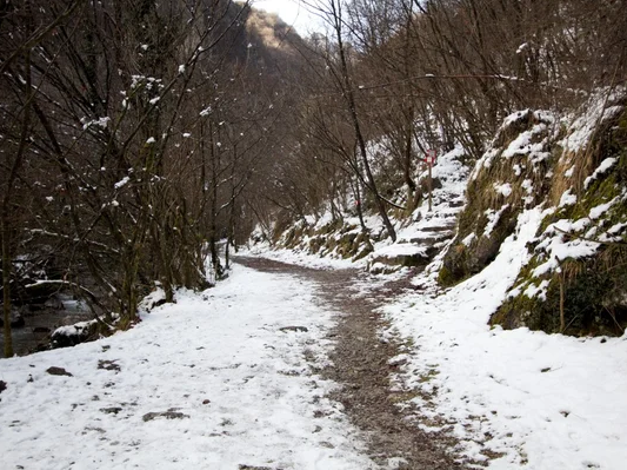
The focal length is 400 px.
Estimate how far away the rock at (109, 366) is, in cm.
479.3
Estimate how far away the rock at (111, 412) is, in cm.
362.7
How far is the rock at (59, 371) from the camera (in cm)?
435.0
